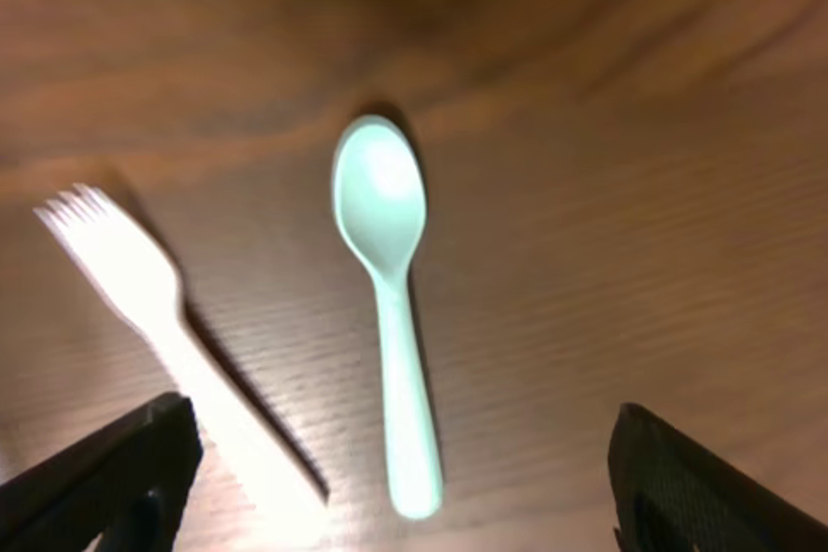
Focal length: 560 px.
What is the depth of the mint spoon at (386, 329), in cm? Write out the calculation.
Real span ≈ 16.0 cm
Endpoints: (374, 114), (397, 512)
Span in the image = √((397 − 374)² + (512 − 114)²) = 399 px
Distance from the camera = focal length × real span ÷ span in the image = 560 × 16.0 ÷ 399 = 22.5 cm
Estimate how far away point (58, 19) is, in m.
0.190
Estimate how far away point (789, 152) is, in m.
0.215
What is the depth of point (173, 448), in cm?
8.7
